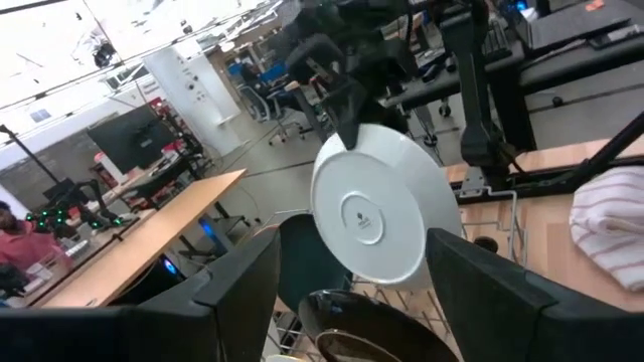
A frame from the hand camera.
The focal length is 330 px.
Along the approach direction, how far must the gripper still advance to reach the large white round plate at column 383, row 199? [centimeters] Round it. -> 24
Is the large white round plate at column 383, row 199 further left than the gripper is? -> No
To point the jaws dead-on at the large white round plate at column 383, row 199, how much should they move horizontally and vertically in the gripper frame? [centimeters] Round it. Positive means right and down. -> (5, 9)
